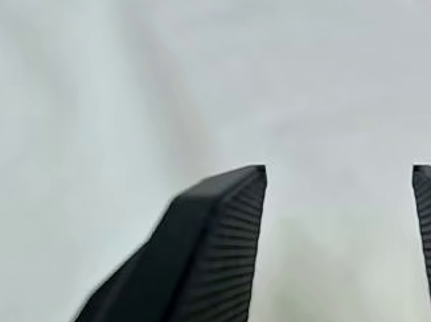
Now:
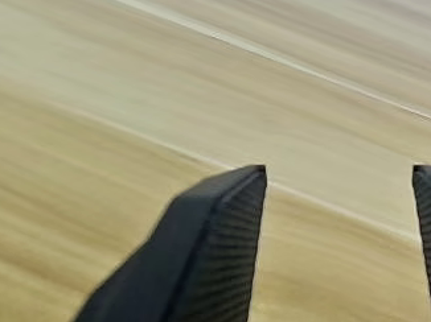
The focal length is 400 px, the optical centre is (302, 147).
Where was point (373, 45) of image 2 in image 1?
out of view
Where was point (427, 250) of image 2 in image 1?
on the gripper
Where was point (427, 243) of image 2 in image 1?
on the gripper
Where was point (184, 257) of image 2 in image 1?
on the gripper
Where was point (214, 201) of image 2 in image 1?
on the gripper
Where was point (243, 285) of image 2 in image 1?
on the gripper
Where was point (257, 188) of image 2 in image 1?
on the gripper
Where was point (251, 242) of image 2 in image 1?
on the gripper
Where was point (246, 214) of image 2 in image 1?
on the gripper
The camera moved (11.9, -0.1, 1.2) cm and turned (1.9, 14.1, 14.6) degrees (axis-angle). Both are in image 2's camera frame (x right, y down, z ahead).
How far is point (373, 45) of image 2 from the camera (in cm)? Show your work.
Same point in image 1: out of view, so can't triangulate
Depth by eye ≈ 32.9 cm
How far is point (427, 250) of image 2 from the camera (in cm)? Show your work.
Same point in image 1: it moves with the camera, so can't triangulate
Depth by eye ≈ 8.5 cm
